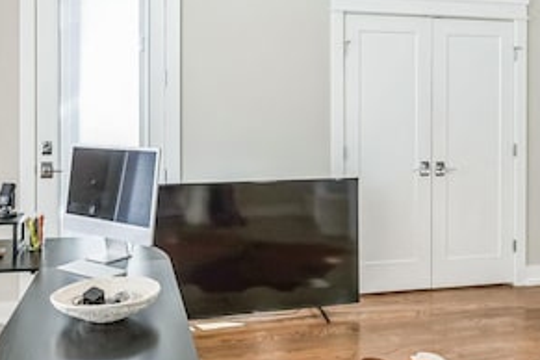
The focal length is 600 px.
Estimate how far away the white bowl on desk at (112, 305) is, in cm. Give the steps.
Edge pixels: (48, 299), (161, 291)
Physical size ≈ 33.3 cm
Size in pixels = √((161 - 48)² + (299 - 291)²) = 113 px
Distance = focal length · physical size / size in pixels = 600 · 33.3 / 113 = 176.8 cm
